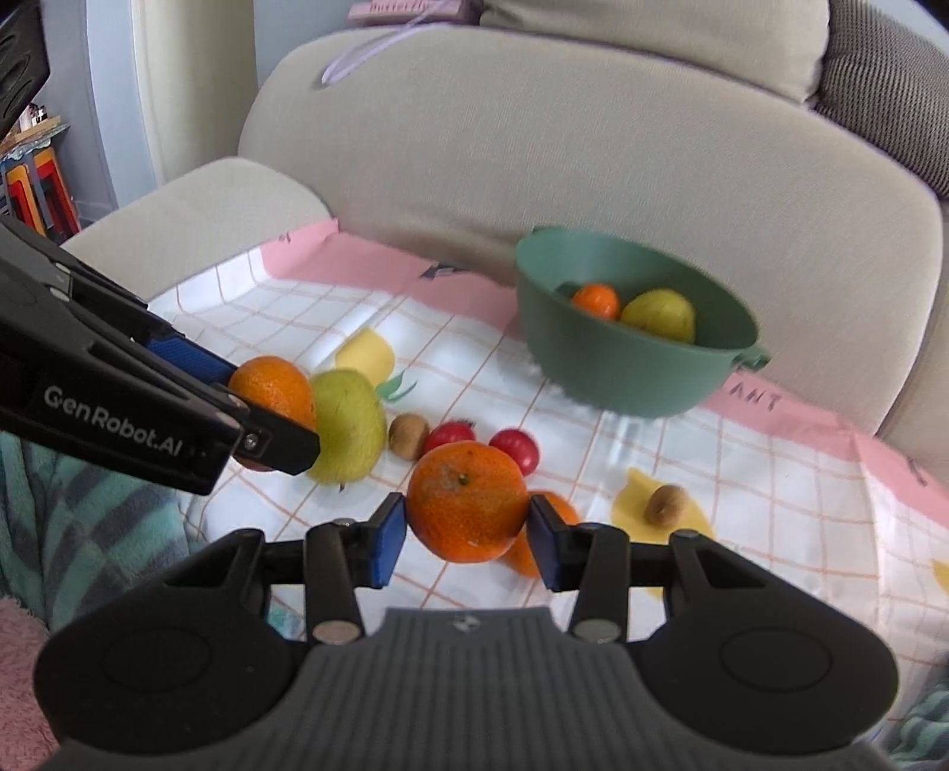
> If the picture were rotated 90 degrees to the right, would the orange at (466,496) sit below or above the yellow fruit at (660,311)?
Above
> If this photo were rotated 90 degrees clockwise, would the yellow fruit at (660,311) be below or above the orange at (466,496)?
Below
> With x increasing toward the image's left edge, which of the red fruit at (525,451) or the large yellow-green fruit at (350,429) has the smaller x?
The red fruit
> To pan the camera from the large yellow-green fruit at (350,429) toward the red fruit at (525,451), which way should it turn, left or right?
Right
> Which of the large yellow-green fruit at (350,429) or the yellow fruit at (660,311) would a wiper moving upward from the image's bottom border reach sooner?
The large yellow-green fruit
